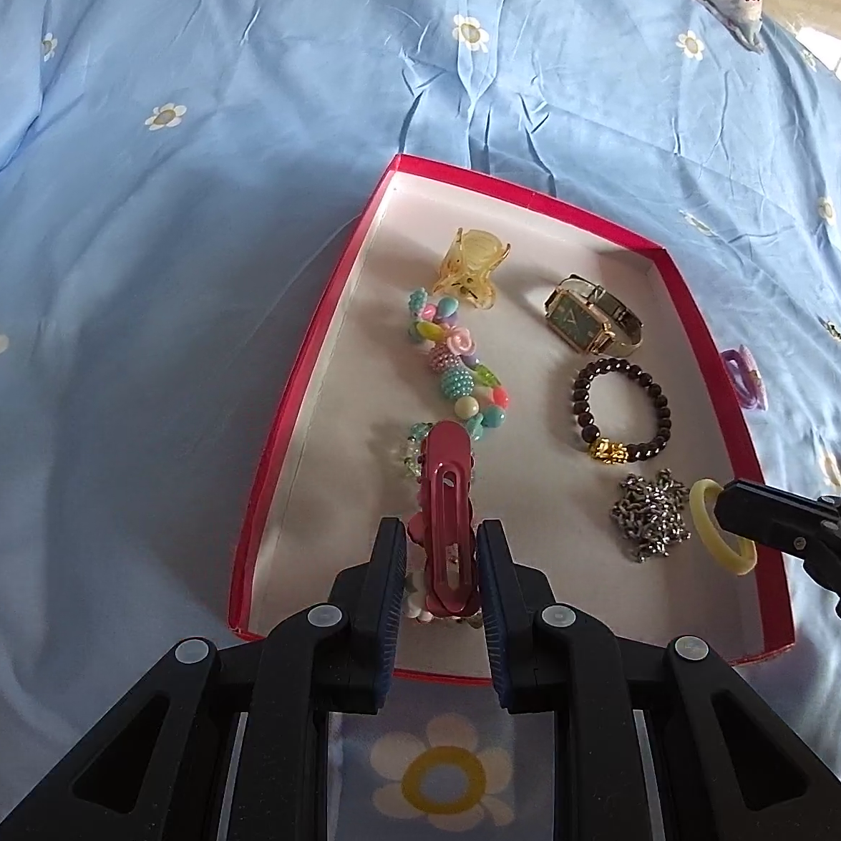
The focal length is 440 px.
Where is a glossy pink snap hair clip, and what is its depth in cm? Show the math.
Location: (449, 523)
Edge pixels: (436, 425), (447, 616)
Size in pixels = sqrt((447 - 436)**2 + (616 - 425)**2) = 191 px
True size ~ 5.6 cm
Distance = focal length * true size / size in pixels = 440 * 5.6 / 191 = 12.9 cm
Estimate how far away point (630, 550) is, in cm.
16.4
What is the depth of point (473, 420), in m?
0.176
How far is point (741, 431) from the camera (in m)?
0.193
